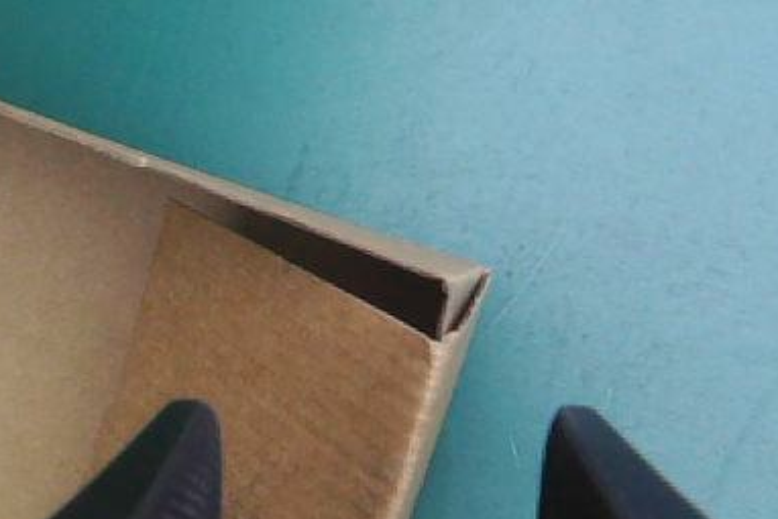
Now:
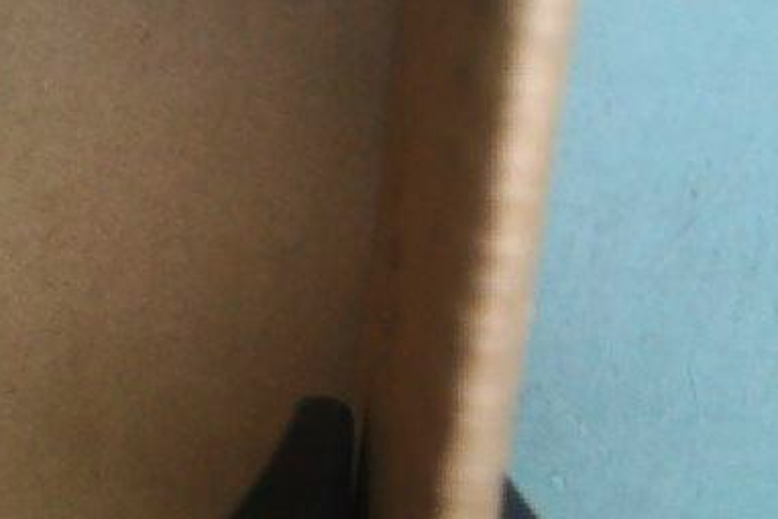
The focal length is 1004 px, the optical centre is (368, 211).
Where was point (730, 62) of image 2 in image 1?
[497, 147]
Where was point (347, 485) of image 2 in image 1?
on the gripper
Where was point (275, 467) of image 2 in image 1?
on the gripper
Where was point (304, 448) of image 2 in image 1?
on the gripper
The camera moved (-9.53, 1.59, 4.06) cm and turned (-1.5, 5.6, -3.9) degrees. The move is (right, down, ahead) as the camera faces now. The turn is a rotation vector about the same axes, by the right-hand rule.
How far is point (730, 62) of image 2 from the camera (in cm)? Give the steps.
Same point in image 1: (497, 147)
Lens distortion: small
Without the rotation = (497, 147) rotated by (1.5, -5.6, 3.9) degrees = (403, 127)
Parallax in x = 403 - 730 = -327 px
Pixels from centre = 403 - 368 = 35 px
Depth = (focal length * move right - pixels from centre * move ahead) / parallax = (1004 * (-9.53) - 35 * 4.06) / (-327) = (-9568.12 - 142.1) / (-327) = -9710.22 / (-327) = 29.7 cm
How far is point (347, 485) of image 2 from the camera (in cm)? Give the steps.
Same point in image 1: it moves with the camera, so can't triangulate
Depth: about 10.0 cm
